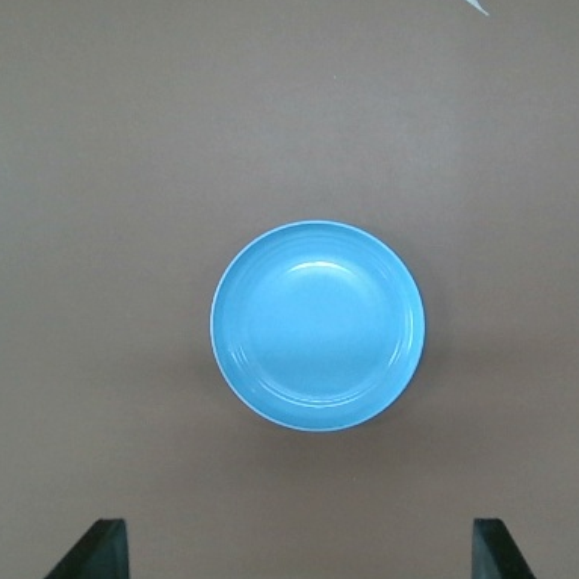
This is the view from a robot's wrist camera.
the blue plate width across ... 19.6 cm
